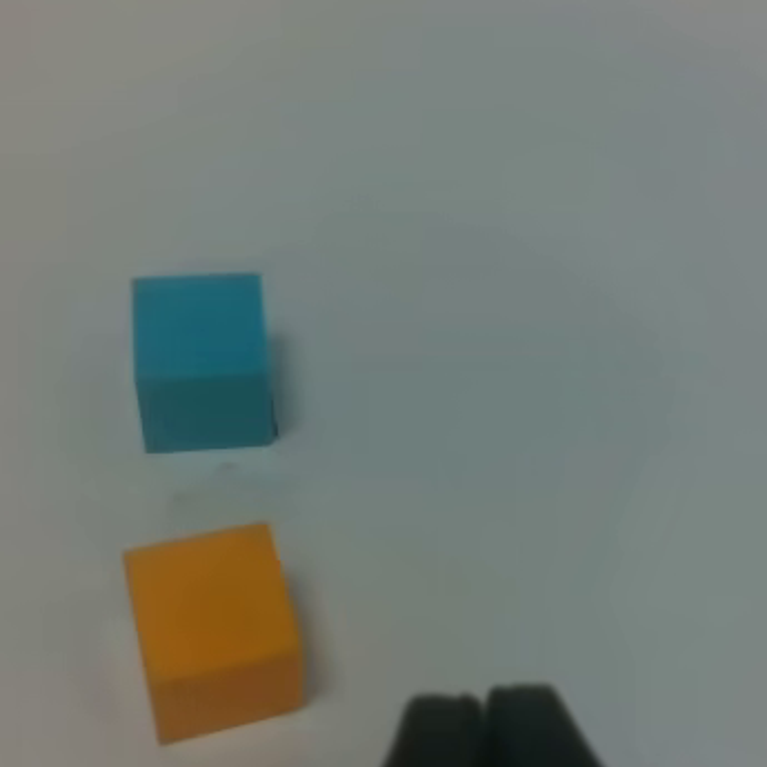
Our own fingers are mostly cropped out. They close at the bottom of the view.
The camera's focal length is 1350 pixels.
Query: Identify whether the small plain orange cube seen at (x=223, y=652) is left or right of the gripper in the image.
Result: left
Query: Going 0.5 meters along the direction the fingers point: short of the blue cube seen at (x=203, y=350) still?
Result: no
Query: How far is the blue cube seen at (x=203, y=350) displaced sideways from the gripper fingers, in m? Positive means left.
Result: 0.062
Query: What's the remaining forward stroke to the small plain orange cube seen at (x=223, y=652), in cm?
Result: 20.3
